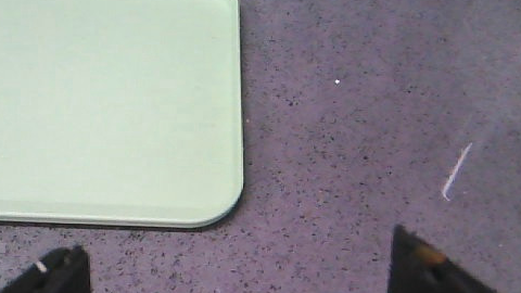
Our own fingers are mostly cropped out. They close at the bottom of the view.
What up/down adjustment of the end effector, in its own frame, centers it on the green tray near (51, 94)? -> Shift 3.7 cm down.
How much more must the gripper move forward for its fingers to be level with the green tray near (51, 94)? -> 27.2 cm or so.
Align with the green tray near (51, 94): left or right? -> Going by the photo, left.
